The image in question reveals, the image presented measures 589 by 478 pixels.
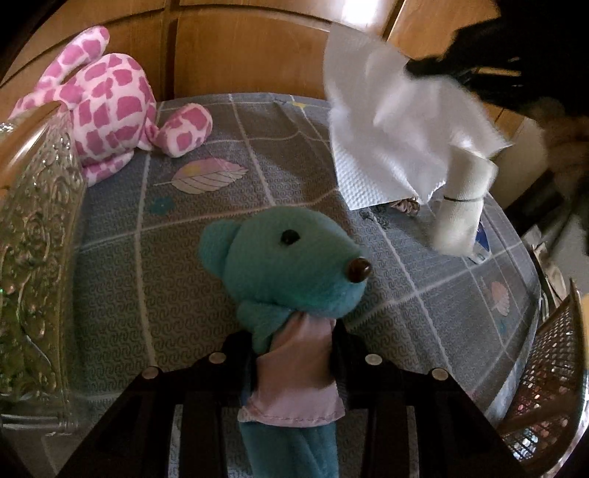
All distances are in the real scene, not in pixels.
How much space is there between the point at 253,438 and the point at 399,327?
117 millimetres

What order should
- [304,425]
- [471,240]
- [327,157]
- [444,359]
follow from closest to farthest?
[304,425] → [444,359] → [471,240] → [327,157]

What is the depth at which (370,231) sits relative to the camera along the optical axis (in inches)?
7.25

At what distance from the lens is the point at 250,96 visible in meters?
0.281

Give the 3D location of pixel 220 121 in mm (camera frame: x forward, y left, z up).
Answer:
(225, 86, 161)

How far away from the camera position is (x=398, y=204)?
199 millimetres

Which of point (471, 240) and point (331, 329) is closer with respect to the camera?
point (331, 329)

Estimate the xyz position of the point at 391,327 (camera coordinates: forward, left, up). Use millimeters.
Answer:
(139, -67, -48)

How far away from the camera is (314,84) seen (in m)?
0.338

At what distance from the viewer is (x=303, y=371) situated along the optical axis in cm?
8.3

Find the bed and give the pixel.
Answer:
(206, 265)

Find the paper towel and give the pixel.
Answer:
[390, 147]

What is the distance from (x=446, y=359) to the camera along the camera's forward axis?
0.132 m

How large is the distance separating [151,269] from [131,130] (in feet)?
0.334

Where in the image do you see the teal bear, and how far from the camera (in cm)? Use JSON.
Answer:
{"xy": [291, 265], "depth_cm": 8.6}

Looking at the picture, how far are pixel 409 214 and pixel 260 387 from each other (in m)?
0.210

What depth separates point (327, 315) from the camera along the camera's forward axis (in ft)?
0.287

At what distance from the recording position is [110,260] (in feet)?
0.369

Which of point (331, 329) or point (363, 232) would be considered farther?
point (363, 232)

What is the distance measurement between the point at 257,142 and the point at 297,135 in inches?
2.14
